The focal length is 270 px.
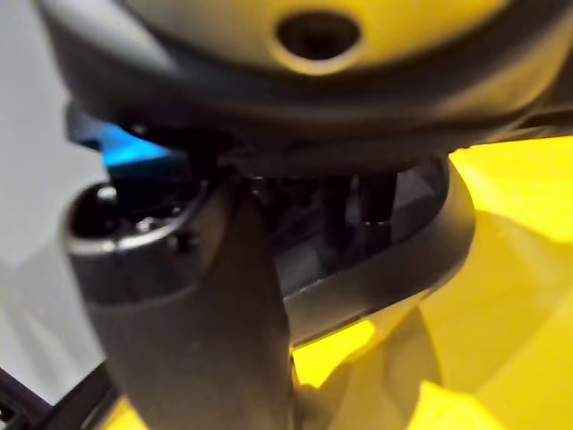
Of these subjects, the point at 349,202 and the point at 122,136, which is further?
the point at 349,202

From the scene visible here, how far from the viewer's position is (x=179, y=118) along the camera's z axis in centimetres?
5.3

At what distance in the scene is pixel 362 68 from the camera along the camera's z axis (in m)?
0.047

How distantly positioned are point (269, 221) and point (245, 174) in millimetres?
67

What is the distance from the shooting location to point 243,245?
0.203 feet

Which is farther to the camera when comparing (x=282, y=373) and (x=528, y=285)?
(x=528, y=285)

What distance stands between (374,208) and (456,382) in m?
0.089

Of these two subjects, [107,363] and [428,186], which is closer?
[107,363]

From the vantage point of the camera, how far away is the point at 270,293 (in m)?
0.073

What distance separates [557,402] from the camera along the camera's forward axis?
103 mm

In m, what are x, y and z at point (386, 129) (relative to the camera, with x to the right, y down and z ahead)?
(0.018, -0.017, 0.052)

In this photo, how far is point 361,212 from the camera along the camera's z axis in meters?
0.119

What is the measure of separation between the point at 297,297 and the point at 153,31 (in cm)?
10.0

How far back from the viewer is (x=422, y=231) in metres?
0.116

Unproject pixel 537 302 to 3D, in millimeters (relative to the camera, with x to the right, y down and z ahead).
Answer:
(119, 40, 130)

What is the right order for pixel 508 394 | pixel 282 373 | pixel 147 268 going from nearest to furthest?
1. pixel 147 268
2. pixel 282 373
3. pixel 508 394

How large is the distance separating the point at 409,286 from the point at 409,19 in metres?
0.101

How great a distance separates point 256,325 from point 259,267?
0.014 m

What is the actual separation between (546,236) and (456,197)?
0.067 meters

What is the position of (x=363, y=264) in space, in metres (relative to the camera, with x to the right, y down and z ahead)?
(0.030, 0.019, 0.113)

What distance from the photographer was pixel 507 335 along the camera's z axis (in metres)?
0.127

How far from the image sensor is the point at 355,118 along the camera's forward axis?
0.050 m

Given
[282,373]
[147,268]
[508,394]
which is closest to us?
[147,268]
